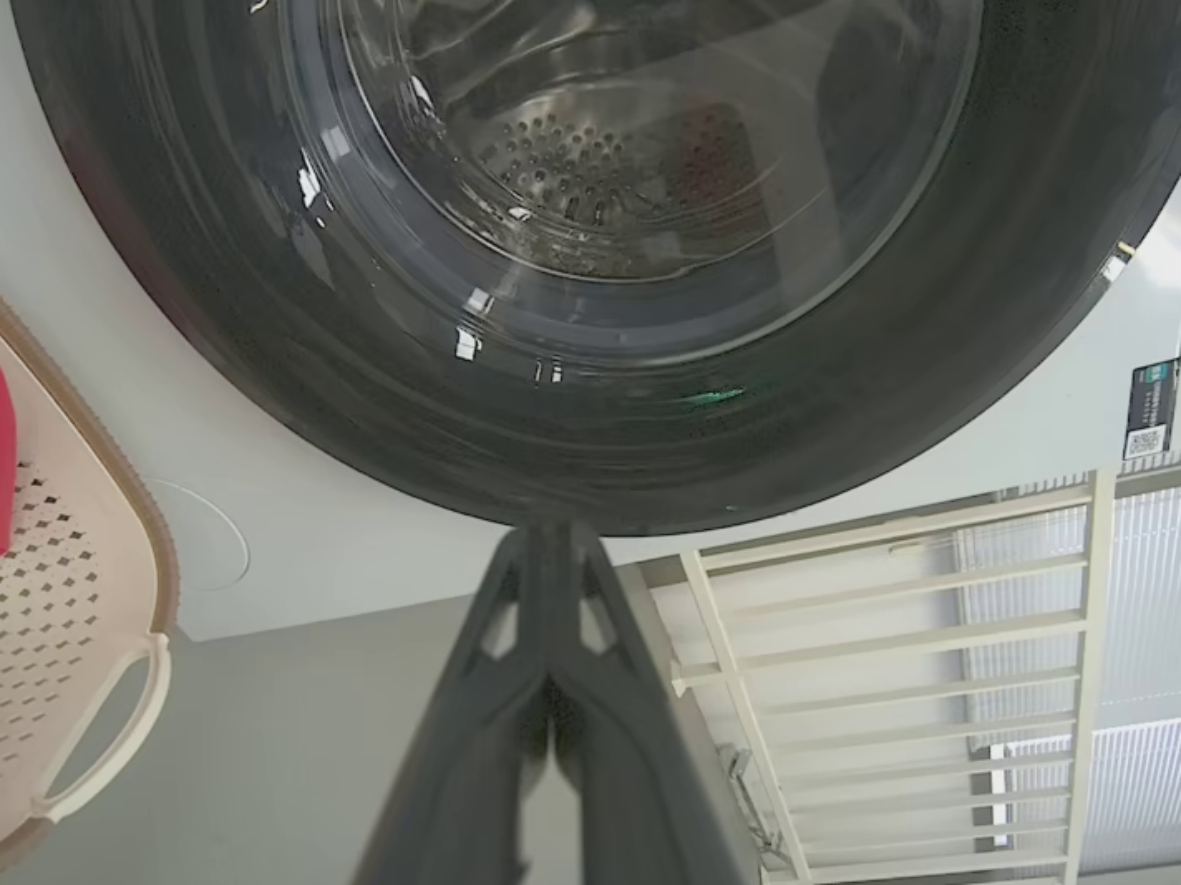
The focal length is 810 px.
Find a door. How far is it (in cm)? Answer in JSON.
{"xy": [174, 242], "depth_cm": 38.2}
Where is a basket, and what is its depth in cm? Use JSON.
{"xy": [126, 605], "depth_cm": 43.6}
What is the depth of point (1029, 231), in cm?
34.5
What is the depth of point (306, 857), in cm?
69.3
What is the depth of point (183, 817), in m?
0.578
